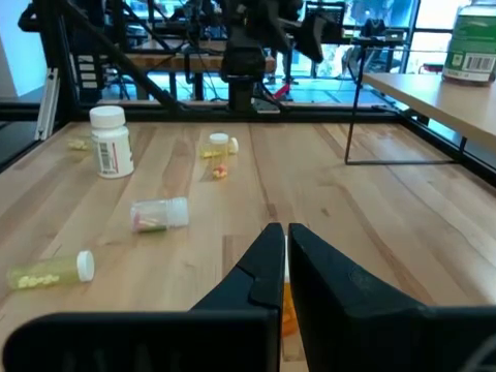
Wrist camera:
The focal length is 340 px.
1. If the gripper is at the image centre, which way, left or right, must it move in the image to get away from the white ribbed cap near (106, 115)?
Right
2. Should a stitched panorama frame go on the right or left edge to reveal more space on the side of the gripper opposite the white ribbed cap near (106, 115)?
Right
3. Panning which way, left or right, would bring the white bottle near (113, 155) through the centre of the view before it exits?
Left
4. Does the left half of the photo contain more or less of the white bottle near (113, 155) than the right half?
More
